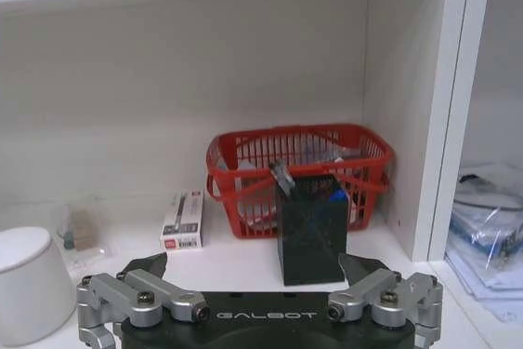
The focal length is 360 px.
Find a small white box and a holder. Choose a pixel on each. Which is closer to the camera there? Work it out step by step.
Small white box: at (186, 221), depth ~ 54.1 cm
Holder: at (312, 228), depth ~ 39.2 cm
Depths: 39.2 < 54.1
Closer: holder
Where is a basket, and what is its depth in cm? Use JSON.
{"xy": [313, 169], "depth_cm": 44.5}
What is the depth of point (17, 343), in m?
0.37
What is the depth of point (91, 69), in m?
0.59
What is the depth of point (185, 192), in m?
0.63
